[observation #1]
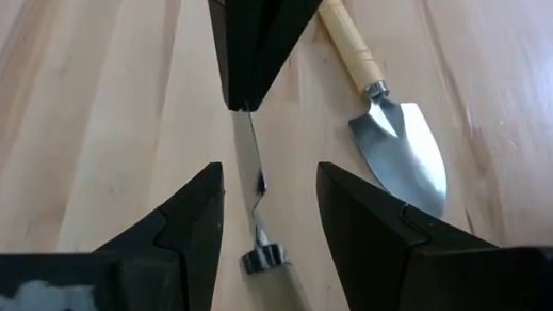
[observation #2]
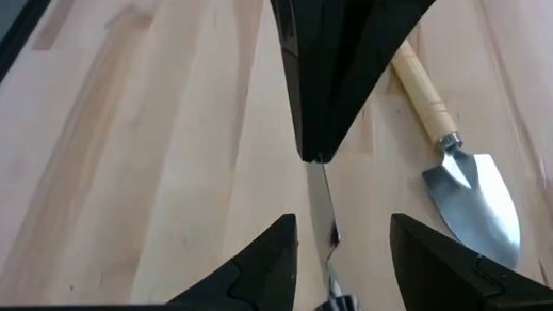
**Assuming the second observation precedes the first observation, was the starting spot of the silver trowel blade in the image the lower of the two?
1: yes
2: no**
1

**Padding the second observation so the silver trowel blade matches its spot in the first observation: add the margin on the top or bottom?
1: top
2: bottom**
2

